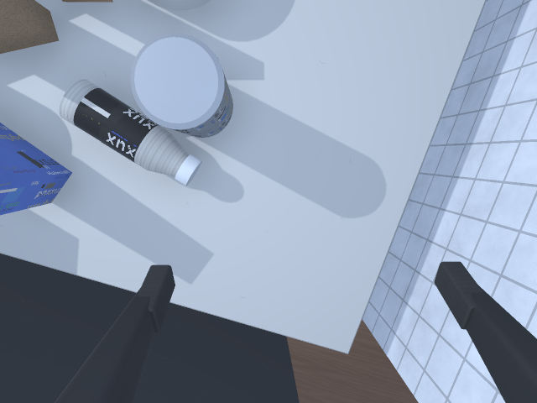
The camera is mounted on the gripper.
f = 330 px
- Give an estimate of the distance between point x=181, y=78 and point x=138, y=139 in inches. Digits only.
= 4.1
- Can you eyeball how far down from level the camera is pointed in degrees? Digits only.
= 82
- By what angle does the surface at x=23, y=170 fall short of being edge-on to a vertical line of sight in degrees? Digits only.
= 0
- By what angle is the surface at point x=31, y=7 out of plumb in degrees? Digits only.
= 0
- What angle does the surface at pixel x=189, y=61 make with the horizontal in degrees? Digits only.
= 0
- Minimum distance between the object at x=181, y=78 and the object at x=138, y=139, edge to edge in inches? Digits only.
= 0.3
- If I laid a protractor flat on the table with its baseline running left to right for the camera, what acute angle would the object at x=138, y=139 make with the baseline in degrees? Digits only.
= 33
